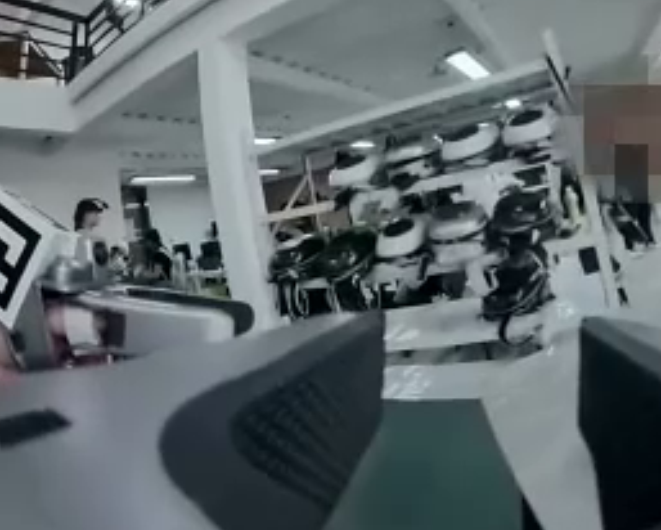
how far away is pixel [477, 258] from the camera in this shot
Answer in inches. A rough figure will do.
70 inches
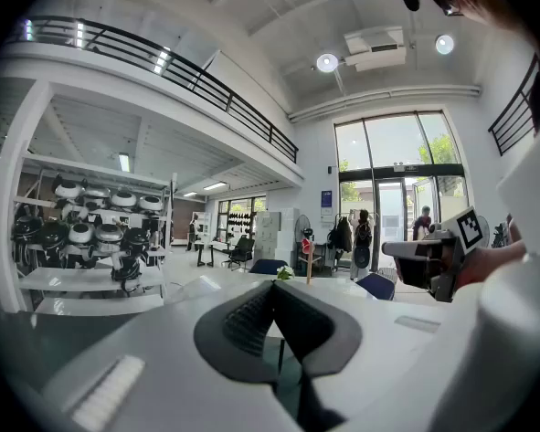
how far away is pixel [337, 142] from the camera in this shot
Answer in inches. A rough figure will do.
150 inches
